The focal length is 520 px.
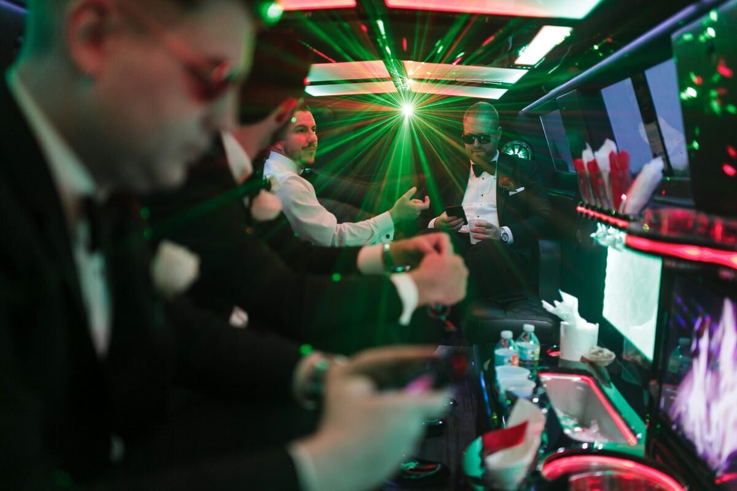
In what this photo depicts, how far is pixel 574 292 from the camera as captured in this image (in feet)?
12.0

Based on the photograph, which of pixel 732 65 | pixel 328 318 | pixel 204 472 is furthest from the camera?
pixel 328 318

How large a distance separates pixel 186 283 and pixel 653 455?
4.47 ft

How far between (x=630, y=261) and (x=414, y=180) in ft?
10.9

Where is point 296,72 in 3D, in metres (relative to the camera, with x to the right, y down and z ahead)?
(-0.18, -0.44, 1.33)

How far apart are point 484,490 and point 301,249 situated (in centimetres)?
105

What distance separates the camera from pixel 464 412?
9.45ft

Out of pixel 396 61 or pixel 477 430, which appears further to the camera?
pixel 396 61

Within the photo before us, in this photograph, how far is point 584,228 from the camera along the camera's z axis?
344 centimetres

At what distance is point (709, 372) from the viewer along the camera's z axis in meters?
1.28

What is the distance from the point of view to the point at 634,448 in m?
1.50

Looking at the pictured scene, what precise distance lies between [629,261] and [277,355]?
177 centimetres

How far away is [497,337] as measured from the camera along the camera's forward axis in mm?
3152

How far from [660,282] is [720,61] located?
2.14ft

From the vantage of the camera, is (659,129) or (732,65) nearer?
(732,65)

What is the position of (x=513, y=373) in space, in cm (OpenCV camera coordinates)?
(56, 49, 199)

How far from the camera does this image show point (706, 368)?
4.25 ft

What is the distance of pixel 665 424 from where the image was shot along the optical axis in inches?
58.6

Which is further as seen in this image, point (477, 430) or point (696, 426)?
point (477, 430)

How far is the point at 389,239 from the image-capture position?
156 inches

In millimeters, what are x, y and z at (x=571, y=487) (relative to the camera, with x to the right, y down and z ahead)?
(477, 569, 1216)

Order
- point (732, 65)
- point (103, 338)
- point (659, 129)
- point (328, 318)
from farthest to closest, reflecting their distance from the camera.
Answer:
point (659, 129), point (328, 318), point (732, 65), point (103, 338)

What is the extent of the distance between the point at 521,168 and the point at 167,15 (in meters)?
3.73
